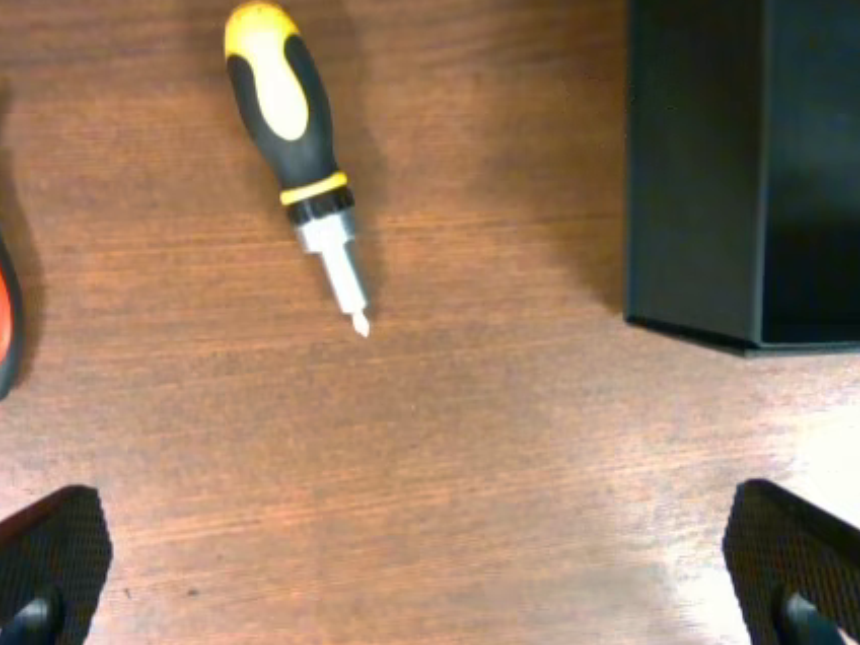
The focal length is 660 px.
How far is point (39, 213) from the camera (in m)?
0.238
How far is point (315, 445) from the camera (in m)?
0.255
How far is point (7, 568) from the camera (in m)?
0.073
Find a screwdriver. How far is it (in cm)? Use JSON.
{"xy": [282, 100], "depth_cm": 21.6}
